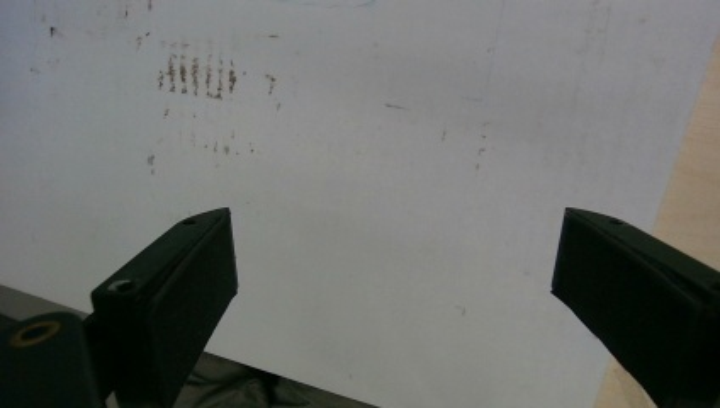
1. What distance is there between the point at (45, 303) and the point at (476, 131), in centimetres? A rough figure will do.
~44 cm
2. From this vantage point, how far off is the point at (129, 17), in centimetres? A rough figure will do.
~30 cm
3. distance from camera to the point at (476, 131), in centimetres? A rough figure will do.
~25 cm
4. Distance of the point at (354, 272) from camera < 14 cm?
nope
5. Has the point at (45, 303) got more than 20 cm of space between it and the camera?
yep
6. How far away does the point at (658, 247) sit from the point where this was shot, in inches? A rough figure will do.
~3 in
